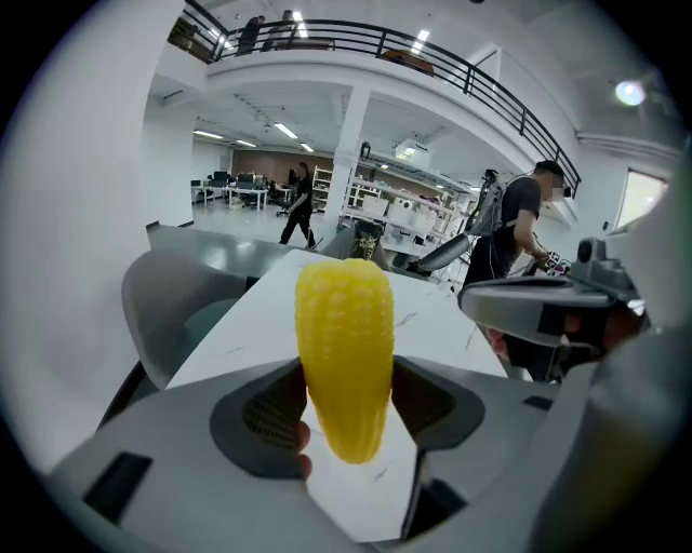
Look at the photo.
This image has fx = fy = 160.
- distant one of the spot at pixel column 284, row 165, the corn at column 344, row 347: the spot at pixel column 284, row 165
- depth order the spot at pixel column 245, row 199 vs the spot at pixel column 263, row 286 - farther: the spot at pixel column 245, row 199
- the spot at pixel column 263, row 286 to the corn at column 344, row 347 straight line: 0.40 m
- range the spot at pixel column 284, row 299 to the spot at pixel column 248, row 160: 7.11 m
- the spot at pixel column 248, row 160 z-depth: 4.75 m
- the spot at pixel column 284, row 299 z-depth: 0.38 m
